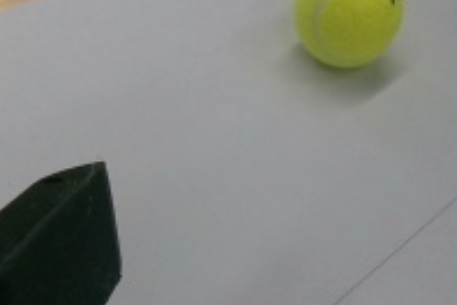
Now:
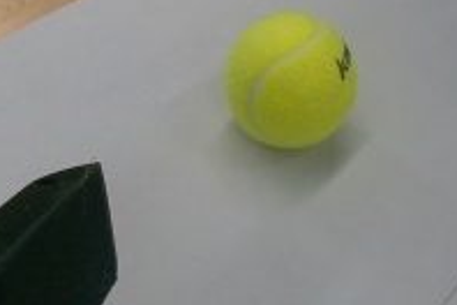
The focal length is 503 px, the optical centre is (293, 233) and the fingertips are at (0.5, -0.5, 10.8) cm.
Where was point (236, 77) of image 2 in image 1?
out of view
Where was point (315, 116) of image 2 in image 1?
[368, 31]
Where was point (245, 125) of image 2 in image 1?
[308, 41]
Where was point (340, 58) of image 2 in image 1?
out of view
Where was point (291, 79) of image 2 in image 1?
out of view
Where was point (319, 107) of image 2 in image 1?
[372, 23]
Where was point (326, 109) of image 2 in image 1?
[378, 27]
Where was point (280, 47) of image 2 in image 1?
out of view
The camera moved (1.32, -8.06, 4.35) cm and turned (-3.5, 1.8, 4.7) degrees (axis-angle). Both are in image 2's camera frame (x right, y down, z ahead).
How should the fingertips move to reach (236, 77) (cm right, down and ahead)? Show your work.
In image 1: out of view, so can't triangulate
Depth by eye ~ 23.7 cm
Right of the camera = (x - centre x) * depth / focal length = (236 - 293) * 23.7 / 503 = -2.7 cm
Down from the camera = (y - centre y) * depth / focal length = (77 - 233) * 23.7 / 503 = -7.4 cm
From the fingertips = (right, down, depth) - fingertips = (-2.7, -7.4, 23.7) - (0.5, -0.5, 10.8) = (-3.2, -6.9, 12.9) cm
Between the fingers? no
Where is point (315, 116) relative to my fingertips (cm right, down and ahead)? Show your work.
In image 1: (368, 31)
Lens distortion: small
Corrected for the turn = (368, 31) rotated by (3.5, -1.8, -4.7) degrees = (335, -10)
Parallax in y = -10 - 116 = -126 px
Pixels from centre = -10 - 233 = -243 px
Depth = (focal length * move down - pixels from centre * move ahead) / parallax = (503 * (-8.06) - (-243) * 4.35) / (-126) = (-4054.18 - (-1057.05)) / (-126) = -2997.13 / (-126) = 23.8 cm
Right of the camera = (x - centre x) * depth / focal length = (315 - 293) * 23.8 / 503 = 1.0 cm
Down from the camera = (y - centre y) * depth / focal length = (116 - 233) * 23.8 / 503 = -5.5 cm
From the fingertips = (right, down, depth) - fingertips = (1.0, -5.5, 23.8) - (0.5, -0.5, 10.8) = (0.5, -5.0, 13.0) cm
Between the fingers? no
